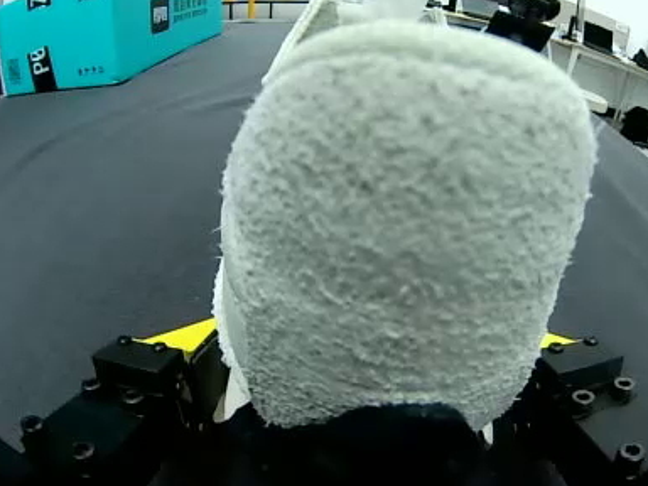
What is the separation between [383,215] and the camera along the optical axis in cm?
4.5

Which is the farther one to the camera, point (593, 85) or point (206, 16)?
point (593, 85)

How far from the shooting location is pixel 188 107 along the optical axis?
12.38 inches

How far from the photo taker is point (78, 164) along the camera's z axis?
0.227 metres

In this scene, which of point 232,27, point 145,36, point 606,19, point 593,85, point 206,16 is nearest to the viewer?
point 145,36

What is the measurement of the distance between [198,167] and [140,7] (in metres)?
0.344

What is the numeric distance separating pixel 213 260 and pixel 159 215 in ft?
0.170

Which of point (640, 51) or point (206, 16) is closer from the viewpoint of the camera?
point (206, 16)

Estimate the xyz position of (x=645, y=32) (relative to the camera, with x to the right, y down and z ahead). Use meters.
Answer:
(3.430, -2.110, 2.105)

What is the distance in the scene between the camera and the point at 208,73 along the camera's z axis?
409 mm

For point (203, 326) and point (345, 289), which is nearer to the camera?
point (345, 289)

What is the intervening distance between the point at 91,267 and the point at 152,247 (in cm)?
3.6

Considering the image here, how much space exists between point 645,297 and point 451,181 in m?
0.199

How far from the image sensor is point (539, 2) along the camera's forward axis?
4.861 feet

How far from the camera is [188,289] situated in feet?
0.498

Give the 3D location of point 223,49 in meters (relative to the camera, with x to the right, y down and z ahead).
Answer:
(-0.178, -0.316, 0.520)

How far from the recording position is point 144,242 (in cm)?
17.1

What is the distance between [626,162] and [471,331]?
1.277ft

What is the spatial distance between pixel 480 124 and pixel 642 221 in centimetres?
27.7

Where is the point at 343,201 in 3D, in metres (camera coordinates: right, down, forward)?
(0.002, -0.005, 0.046)

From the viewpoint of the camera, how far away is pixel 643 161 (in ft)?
0.932

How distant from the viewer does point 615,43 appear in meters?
2.208

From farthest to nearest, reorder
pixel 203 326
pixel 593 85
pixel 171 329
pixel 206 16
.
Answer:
pixel 593 85
pixel 206 16
pixel 171 329
pixel 203 326
